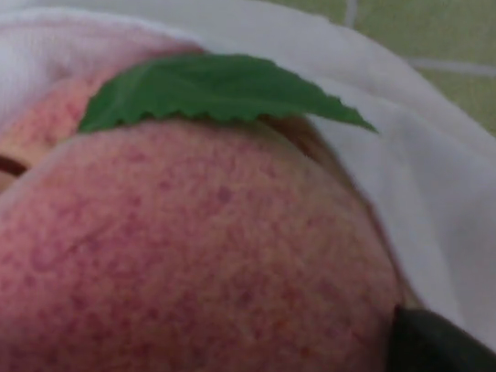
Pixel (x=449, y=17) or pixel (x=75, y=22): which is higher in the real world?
pixel (x=75, y=22)
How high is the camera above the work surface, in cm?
about 24.8cm
